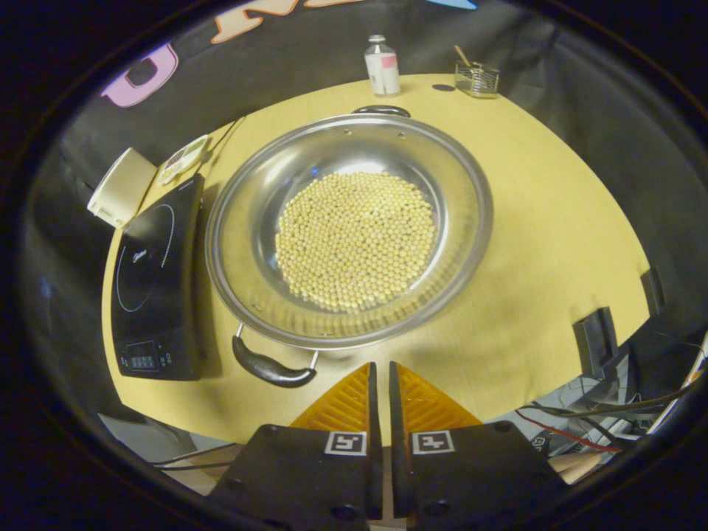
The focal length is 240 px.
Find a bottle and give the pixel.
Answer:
(381, 55)

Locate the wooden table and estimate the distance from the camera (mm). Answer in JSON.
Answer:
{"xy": [540, 221], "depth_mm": 214}

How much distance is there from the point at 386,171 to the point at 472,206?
139mm

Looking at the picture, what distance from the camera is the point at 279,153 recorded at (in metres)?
0.267

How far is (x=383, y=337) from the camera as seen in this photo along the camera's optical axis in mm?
154

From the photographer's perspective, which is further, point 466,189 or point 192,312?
point 192,312

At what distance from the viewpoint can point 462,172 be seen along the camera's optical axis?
186mm

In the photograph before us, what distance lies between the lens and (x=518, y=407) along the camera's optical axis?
0.149 metres

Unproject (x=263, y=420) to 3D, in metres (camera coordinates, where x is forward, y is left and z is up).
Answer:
(0.201, 0.110, -0.197)

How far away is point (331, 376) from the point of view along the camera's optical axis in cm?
20.8

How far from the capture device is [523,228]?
217 millimetres

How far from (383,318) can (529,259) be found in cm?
17.4

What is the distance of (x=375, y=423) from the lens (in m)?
0.077

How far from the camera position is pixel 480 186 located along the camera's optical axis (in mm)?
169

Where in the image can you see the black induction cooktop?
(153, 287)

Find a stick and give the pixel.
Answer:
[462, 55]

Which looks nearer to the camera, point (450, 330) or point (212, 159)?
point (450, 330)

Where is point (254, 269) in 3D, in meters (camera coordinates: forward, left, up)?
(0.244, 0.110, -0.004)

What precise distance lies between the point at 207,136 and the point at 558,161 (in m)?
0.782

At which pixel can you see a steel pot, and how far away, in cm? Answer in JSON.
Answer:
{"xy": [252, 199], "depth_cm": 27.2}

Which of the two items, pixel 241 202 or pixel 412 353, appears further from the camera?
pixel 241 202

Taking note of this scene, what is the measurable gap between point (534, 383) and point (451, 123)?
440 millimetres
